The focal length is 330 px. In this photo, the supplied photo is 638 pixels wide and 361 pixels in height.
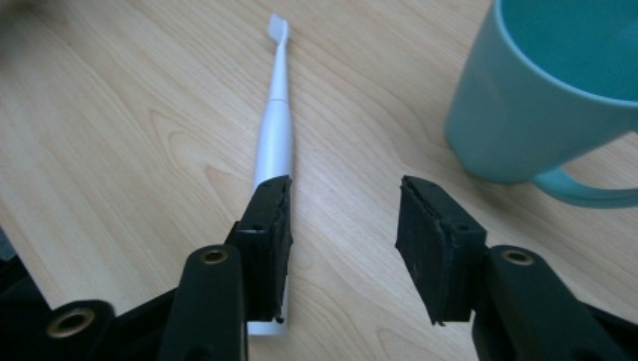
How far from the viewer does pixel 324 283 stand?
19.5 cm

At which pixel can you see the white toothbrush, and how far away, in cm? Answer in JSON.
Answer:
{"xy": [274, 136], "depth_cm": 21.2}

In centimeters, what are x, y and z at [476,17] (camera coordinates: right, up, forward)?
(12.8, 13.2, 26.4)

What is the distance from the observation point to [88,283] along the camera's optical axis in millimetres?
203

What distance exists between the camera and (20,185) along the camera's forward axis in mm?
233

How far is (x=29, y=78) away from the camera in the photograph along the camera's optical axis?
27.1cm

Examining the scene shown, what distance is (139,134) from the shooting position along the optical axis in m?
0.243

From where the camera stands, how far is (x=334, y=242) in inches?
8.03

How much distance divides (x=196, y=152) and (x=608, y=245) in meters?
0.270

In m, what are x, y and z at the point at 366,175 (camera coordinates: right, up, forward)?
(0.032, 0.003, 0.219)

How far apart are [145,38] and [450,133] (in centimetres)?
26.1

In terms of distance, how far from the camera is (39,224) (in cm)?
22.0

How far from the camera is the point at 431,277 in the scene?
0.078 metres

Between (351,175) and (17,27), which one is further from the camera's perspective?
(17,27)

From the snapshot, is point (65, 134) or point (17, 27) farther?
point (17, 27)

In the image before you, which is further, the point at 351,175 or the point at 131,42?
the point at 131,42

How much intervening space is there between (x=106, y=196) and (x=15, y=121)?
111mm

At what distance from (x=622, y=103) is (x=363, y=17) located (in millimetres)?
203
